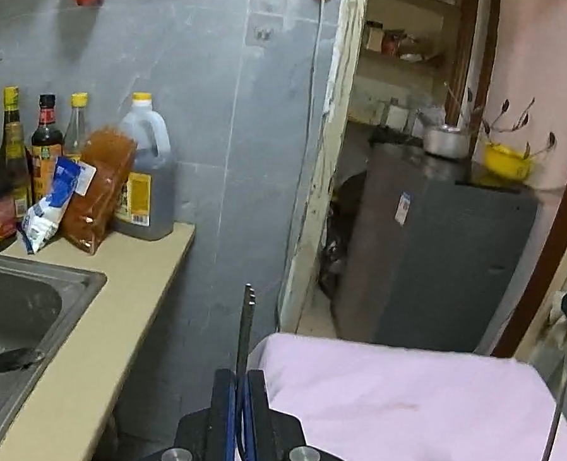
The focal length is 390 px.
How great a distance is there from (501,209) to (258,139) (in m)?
0.898

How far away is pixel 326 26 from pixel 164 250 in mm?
488

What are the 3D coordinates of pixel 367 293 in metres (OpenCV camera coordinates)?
(0.323, 0.232, 1.443)

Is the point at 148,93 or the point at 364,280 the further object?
the point at 364,280

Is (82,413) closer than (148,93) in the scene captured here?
Yes

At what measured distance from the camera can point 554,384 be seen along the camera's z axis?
893 mm

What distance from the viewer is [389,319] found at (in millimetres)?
1280

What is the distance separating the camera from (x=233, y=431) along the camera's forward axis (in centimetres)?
8.4

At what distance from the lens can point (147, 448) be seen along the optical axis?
3.289 feet

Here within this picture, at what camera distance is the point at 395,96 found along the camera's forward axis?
6.395 ft

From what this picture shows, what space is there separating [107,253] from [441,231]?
973mm

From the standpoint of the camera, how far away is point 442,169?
4.034ft

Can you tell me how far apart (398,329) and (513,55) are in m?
1.313

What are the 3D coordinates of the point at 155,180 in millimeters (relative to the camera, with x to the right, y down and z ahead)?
(-211, -87, 620)

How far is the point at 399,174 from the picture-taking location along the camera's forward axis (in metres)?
1.294

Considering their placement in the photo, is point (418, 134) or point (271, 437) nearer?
point (271, 437)

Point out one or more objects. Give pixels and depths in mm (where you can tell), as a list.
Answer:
- open doorway [463,125]
- thin metal fork [245,331]
- grey cabinet [444,264]: 1207 mm
- beige counter [91,346]: 397 mm
- sink [40,321]
- pink cloth [400,409]: 395 mm

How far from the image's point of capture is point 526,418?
1.382 ft
